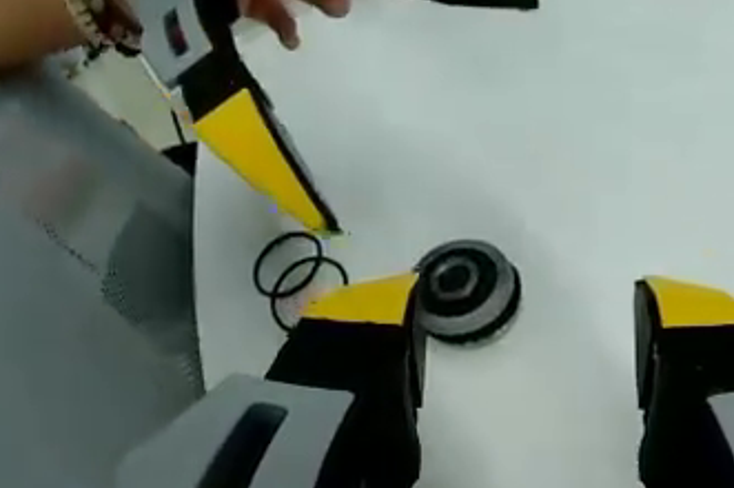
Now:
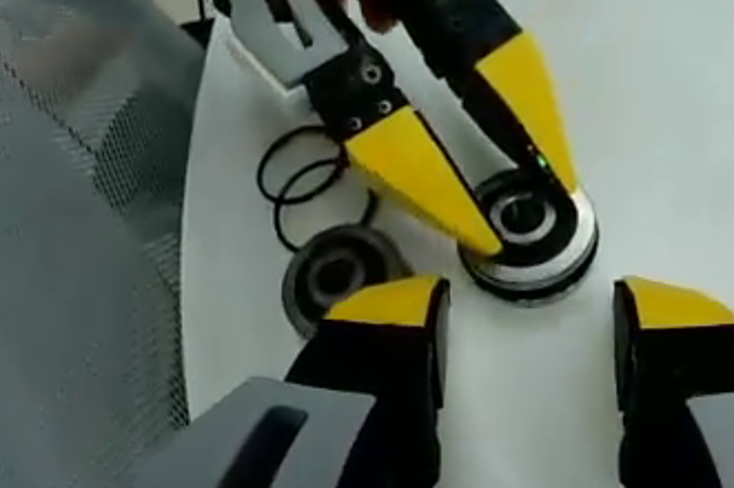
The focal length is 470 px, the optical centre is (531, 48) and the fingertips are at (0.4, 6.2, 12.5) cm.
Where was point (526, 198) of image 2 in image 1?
[457, 263]
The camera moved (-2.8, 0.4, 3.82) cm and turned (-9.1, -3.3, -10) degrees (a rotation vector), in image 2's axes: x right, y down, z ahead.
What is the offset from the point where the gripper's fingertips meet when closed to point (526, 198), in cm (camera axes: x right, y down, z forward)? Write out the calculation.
Match in image 1: (457, 263)
Lens distortion: too large to triangulate
Depth ≈ 13.5 cm
Right of the camera ≈ -0.1 cm
Down from the camera ≈ 4.5 cm
Offset = (right, down, depth) − fingertips = (-0.1, 4.5, 13.5) − (0.4, 6.2, 12.5) = (-0.5, -1.7, 1.0) cm
If I closed now, would that point be between the fingertips? maybe
